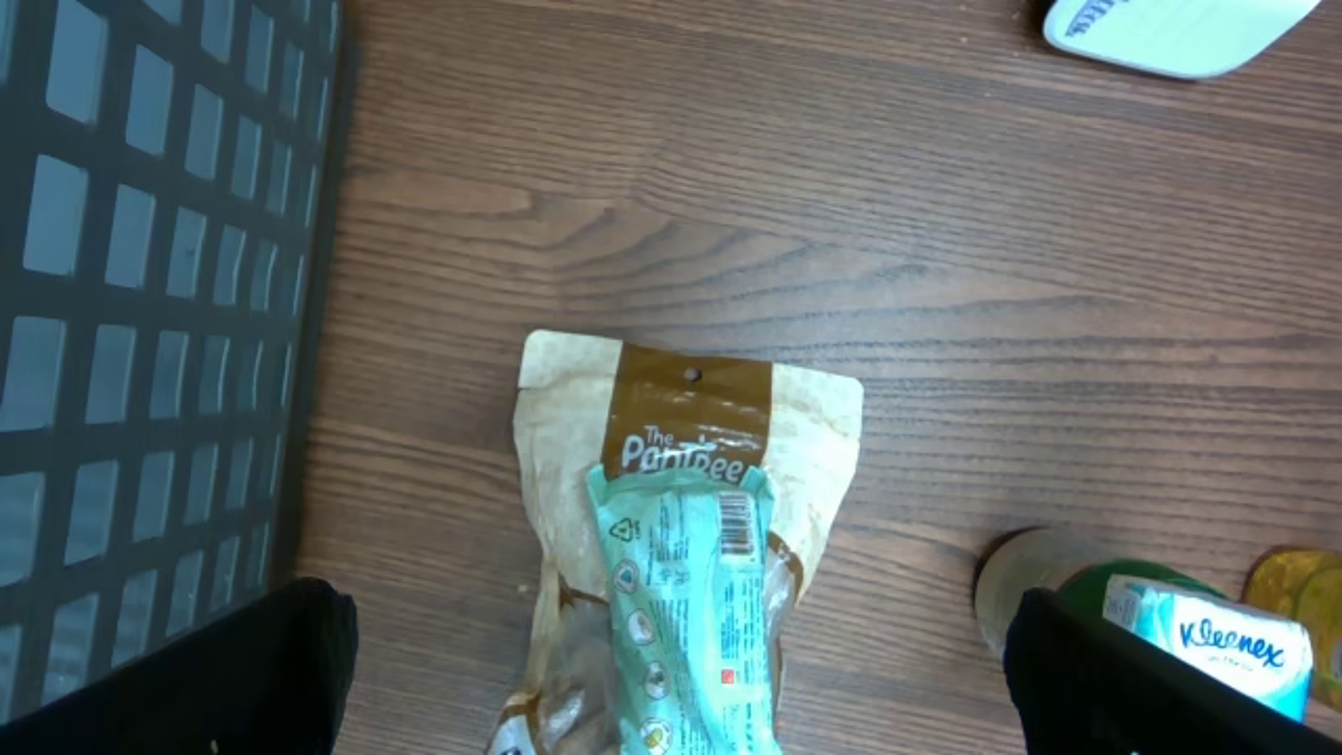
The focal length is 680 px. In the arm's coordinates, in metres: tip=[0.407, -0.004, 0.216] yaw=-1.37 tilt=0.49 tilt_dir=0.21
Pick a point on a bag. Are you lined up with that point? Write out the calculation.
Bag: at (693, 420)
Spot straight below the gripper: (672, 479)
Offset right in the picture ≈ 0.008 m
Offset up in the picture ≈ 0.023 m
Picture right, in the arm's axes = (cos(yaw), sin(yaw)) = (cos(-1.37), sin(-1.37)) = (0.199, -0.980)
Picture up, in the arm's axes = (-sin(yaw), cos(yaw)) = (0.980, 0.199)
Move = offset right * picture right + offset up * picture up = 0.008 * (0.199, -0.980) + 0.023 * (0.980, 0.199) = (0.024, -0.003) m
Goal = tip + move = (0.407, -0.004) + (0.024, -0.003) = (0.431, -0.007) m
Length of the move = sqrt(0.024^2 + (-0.003)^2) = 0.024 m
Lined up (within 0.02 m)? 0.024 >= 0.02, so no
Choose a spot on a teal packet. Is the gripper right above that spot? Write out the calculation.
Teal packet: at (682, 588)
Spot straight below the gripper: (672, 479)
Offset right in the picture ≈ 0.004 m
Offset up in the picture ≈ -0.041 m
Picture right, in the arm's axes = (cos(yaw), sin(yaw)) = (cos(-1.37), sin(-1.37)) = (0.199, -0.980)
Picture up, in the arm's axes = (-sin(yaw), cos(yaw)) = (0.980, 0.199)
Move = offset right * picture right + offset up * picture up = 0.004 * (0.199, -0.980) + (-0.041) * (0.980, 0.199) = (-0.039, -0.012) m
Goal = tip + move = (0.407, -0.004) + (-0.039, -0.012) = (0.368, -0.016) m
Length of the move = sqrt((-0.039)^2 + (-0.012)^2) = 0.041 m
Lined up (within 0.02 m)? 0.041 >= 0.02, so no
